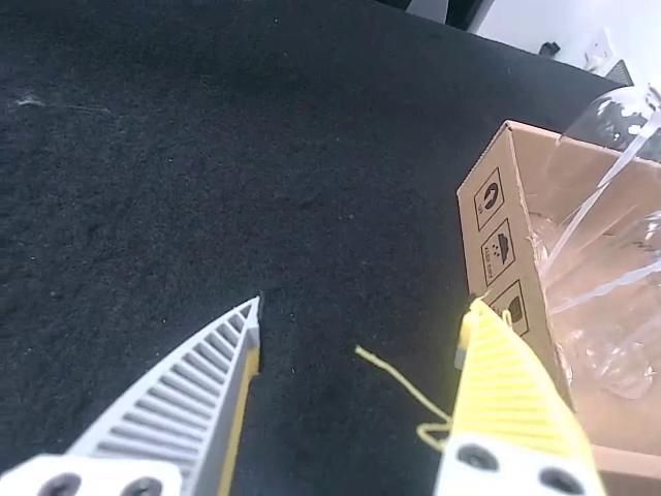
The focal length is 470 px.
Seen from the camera, point 392,33 lies at a depth of 36.4 centimeters.
Out of point 404,123 and point 497,300, closest to the camera is point 497,300.
Point 441,96 sits 32.6 centimeters from the camera.
From the camera's viewpoint, the closer of point 257,116 and point 460,113 is point 257,116.
